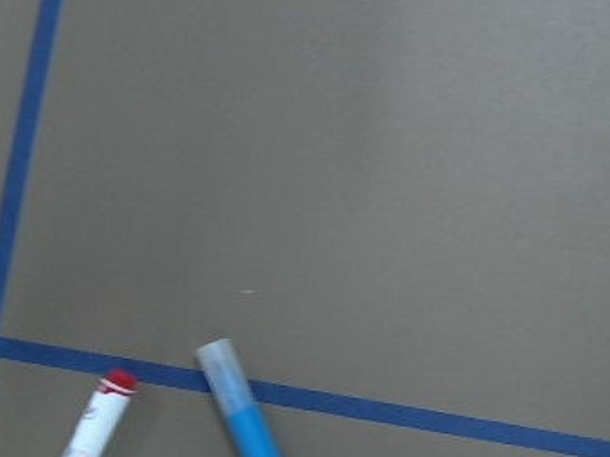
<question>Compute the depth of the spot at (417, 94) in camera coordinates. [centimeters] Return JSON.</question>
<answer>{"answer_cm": 43.5}</answer>
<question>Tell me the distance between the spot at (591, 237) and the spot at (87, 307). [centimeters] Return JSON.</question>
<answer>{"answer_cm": 26.0}</answer>
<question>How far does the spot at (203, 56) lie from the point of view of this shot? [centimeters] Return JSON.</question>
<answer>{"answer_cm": 44.4}</answer>
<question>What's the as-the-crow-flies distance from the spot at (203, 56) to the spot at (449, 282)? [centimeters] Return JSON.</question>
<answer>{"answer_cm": 17.2}</answer>
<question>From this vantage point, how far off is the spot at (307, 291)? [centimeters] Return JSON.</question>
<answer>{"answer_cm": 42.4}</answer>
